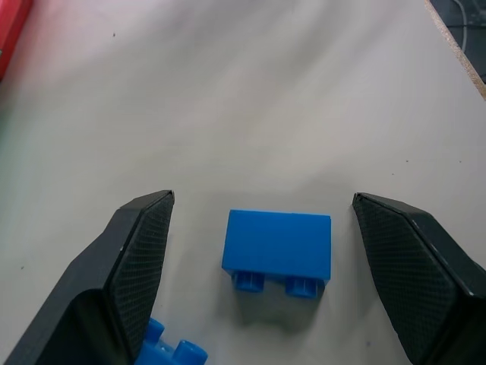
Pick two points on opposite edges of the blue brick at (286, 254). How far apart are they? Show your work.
Real size: about 3.0 cm
Endpoints: (223, 251), (331, 257)
Apparent size = sqrt((331 - 223)^2 + (257 - 251)^2) = 108 px
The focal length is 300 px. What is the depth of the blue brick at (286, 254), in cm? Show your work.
Distance = focal length * real size / apparent size = 300 * 3.0 / 108 = 8.3 cm
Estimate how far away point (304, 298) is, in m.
0.093
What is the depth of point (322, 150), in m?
0.116
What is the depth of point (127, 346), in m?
0.065
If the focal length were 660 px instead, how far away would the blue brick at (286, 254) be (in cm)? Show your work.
Distance = focal length * real size / apparent size = 660 * 3.0 / 108 = 18.3 cm
